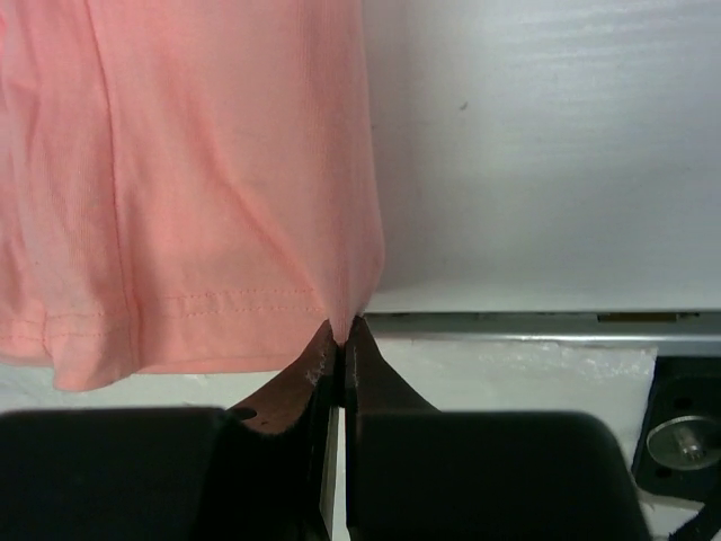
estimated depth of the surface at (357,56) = 13.6 cm
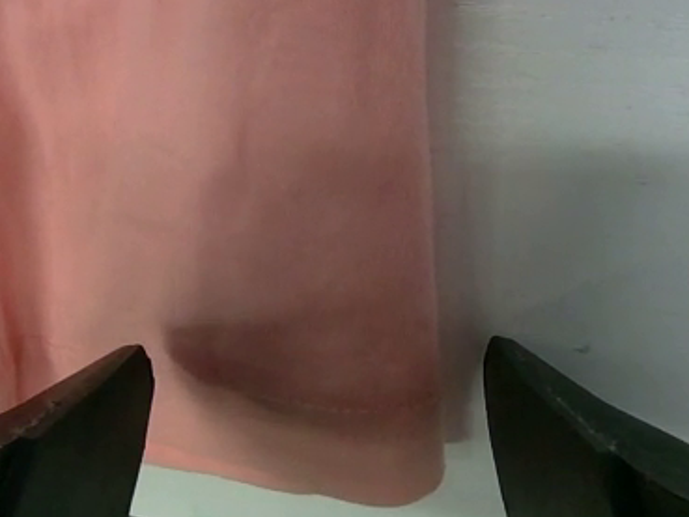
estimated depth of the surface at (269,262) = 14.7 cm
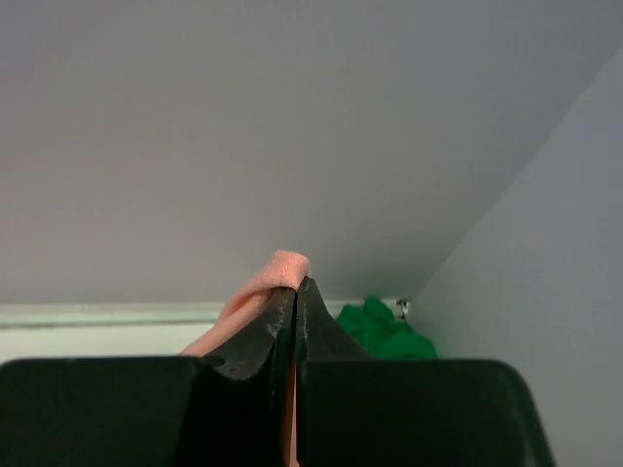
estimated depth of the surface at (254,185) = 43.0 cm
